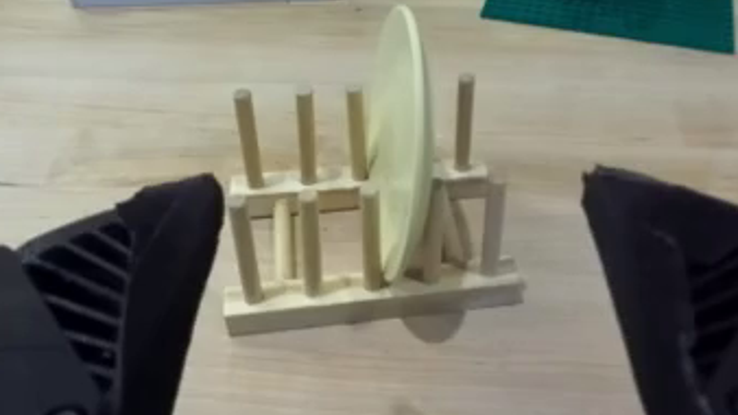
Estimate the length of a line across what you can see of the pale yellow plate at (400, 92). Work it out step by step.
True size ≈ 10.3 cm
Edge pixels: (401, 7), (401, 271)
Size in pixels = 271 − 7 = 264 px
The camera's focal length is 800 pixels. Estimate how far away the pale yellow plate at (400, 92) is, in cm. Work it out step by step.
Distance from the camera = focal length × true size / size in pixels = 800 × 10.3 / 264 = 31.2 cm
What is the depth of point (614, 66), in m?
0.485
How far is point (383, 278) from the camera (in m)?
0.340
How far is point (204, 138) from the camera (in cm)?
43.7
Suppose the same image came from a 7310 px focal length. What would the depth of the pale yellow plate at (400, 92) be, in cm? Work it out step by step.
Distance from the camera = focal length × true size / size in pixels = 7310 × 10.3 / 264 = 285.2 cm
